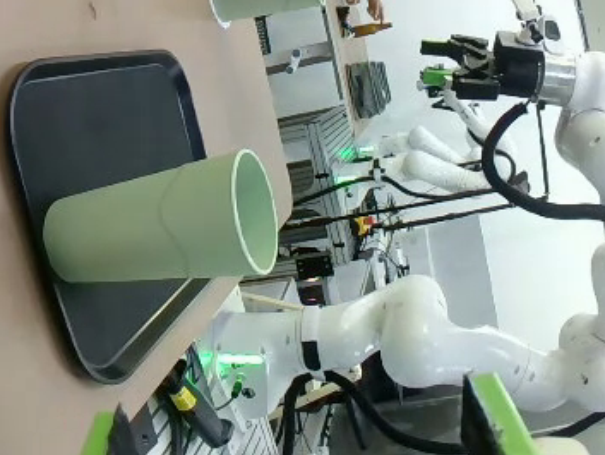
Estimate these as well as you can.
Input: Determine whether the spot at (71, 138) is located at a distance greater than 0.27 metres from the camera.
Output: yes
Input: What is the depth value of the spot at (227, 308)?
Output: 1.1 metres
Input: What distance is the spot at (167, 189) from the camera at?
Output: 0.4 metres
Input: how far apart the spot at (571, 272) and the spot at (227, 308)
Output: 2.5 metres
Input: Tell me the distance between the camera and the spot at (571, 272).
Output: 3.0 metres
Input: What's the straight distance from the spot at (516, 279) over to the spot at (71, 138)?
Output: 2.9 metres
